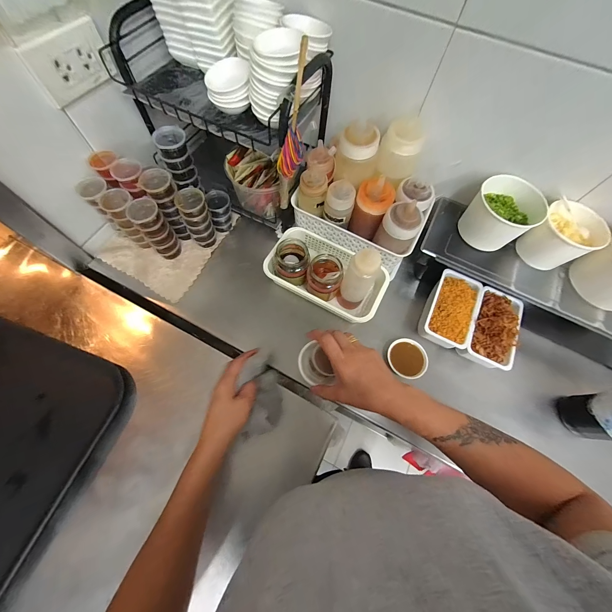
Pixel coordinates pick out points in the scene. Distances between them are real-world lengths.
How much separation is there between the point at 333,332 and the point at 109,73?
55.9 centimetres

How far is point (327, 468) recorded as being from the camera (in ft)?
3.870

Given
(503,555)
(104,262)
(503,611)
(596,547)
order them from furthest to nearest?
(104,262) → (596,547) → (503,555) → (503,611)

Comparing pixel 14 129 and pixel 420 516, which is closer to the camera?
pixel 420 516

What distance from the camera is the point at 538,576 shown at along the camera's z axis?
17.1 cm

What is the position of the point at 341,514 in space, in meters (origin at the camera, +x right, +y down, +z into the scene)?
(0.030, 0.177, 0.222)

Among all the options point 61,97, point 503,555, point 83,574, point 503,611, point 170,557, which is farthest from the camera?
point 61,97

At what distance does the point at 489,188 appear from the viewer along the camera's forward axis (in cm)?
48.6

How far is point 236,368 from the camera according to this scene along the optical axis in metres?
0.394

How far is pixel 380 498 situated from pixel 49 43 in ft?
2.286

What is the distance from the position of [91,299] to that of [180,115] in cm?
38.1

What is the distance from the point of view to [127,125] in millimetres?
487

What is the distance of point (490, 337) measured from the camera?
437mm

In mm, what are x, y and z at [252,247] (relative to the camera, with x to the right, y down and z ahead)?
(-121, -133, 591)

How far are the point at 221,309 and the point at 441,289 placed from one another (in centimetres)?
42.2

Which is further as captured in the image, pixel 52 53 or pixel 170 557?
pixel 52 53

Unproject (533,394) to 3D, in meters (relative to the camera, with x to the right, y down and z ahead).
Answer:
(0.431, 0.168, 0.495)

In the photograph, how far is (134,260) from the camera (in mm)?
546

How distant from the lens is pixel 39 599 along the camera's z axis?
34.7 centimetres

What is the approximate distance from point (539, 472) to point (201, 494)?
37.9 centimetres

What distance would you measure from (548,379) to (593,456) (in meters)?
0.132

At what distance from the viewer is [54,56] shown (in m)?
0.371
